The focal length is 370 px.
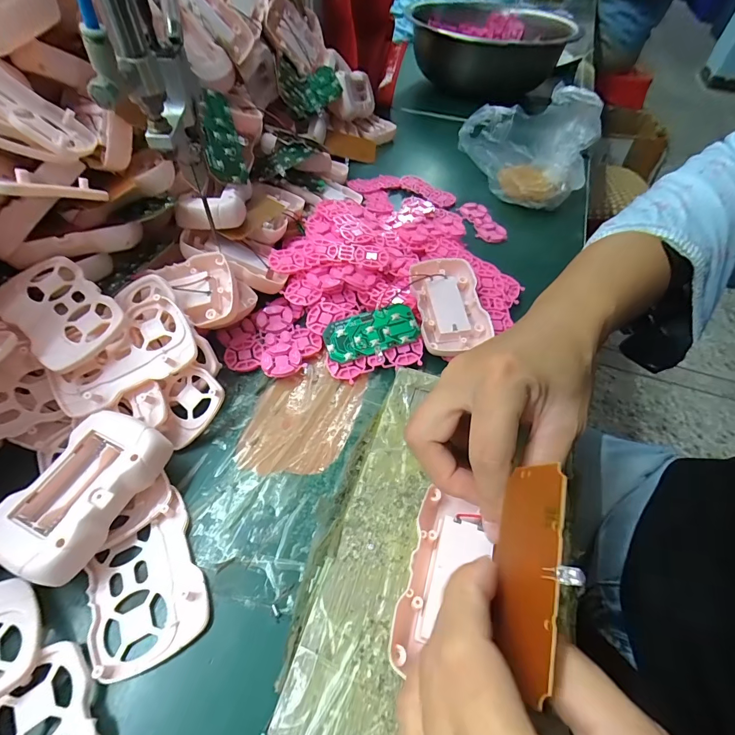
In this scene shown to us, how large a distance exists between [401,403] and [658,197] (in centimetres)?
22.5

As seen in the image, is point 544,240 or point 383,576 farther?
point 544,240

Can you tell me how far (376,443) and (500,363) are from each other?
0.307ft

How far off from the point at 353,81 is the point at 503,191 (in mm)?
241

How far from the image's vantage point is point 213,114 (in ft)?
0.992

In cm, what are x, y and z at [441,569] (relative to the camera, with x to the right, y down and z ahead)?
(3.5, 9.5, 17.6)

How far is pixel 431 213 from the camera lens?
1.390 ft

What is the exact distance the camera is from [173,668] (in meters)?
0.183

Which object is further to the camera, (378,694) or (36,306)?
(36,306)

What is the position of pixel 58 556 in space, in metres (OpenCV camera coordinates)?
(-0.150, 0.092, 0.182)

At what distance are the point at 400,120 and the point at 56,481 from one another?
0.668 m

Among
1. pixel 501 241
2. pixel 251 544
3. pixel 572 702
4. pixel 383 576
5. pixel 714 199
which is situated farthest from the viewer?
pixel 501 241

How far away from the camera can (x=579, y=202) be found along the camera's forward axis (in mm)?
465

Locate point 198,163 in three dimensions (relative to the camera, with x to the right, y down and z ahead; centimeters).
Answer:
(-9.5, -11.5, 21.1)

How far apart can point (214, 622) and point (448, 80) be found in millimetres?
774

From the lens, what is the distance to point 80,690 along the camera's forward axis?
6.71 inches

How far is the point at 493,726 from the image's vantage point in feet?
0.311

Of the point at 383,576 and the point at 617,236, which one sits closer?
the point at 383,576

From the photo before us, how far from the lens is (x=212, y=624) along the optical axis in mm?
194

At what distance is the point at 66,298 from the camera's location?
0.248 metres

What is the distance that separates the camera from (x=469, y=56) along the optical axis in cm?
54.7

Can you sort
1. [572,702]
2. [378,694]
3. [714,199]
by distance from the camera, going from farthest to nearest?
[714,199]
[378,694]
[572,702]

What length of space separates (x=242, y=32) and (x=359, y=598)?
0.500 meters
